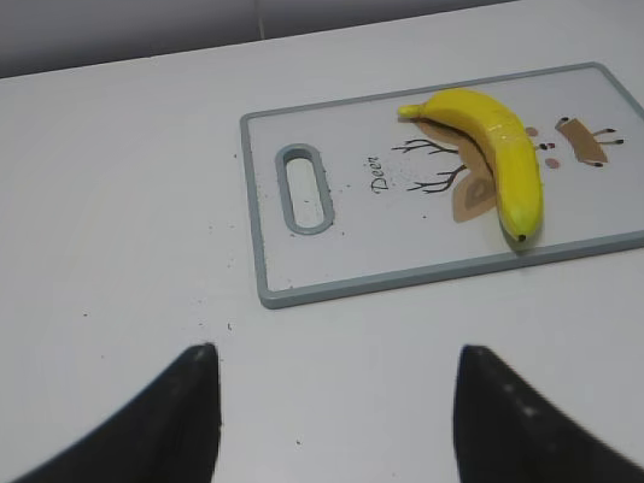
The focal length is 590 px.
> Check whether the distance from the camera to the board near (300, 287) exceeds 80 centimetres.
No.
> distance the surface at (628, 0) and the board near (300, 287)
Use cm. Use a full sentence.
The actual distance between the surface at (628, 0) and the board near (300, 287) is close to 53.7 centimetres.
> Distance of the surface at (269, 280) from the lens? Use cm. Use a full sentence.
The surface at (269, 280) lies at roughly 43.7 centimetres from the camera.
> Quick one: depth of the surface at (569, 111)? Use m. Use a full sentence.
The z-distance from the camera to the surface at (569, 111) is 0.540 metres.
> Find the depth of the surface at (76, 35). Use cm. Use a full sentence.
Looking through the camera, the surface at (76, 35) is about 65.9 centimetres away.
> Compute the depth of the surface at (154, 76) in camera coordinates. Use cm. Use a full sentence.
The surface at (154, 76) appears at a camera distance of 62.5 centimetres.
